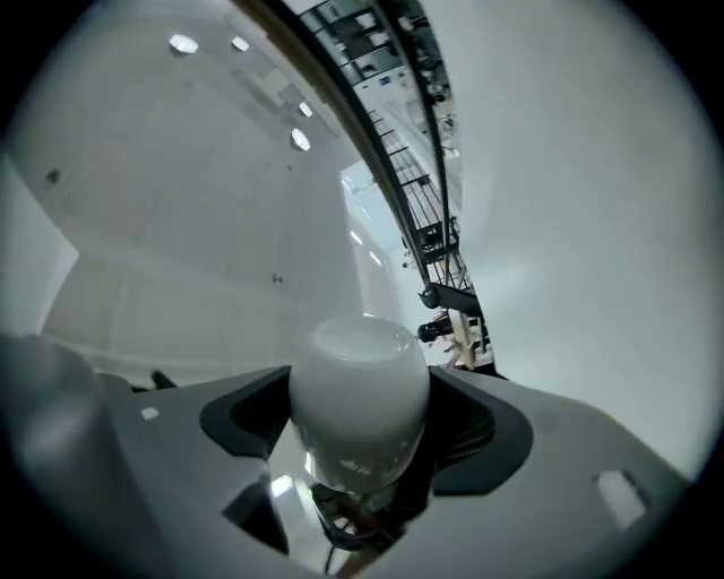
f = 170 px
Given the point at [413, 137] and the point at [481, 196], return the one closer to the camera. Answer: The point at [481, 196].
Out of the point at [479, 167] and the point at [258, 172], which one is the farther away? Answer: The point at [258, 172].
closer to camera: the point at [462, 251] or the point at [325, 222]? Answer: The point at [462, 251].
How far off is the point at [256, 154] from whoever took this picture? Answer: 3.06 m.
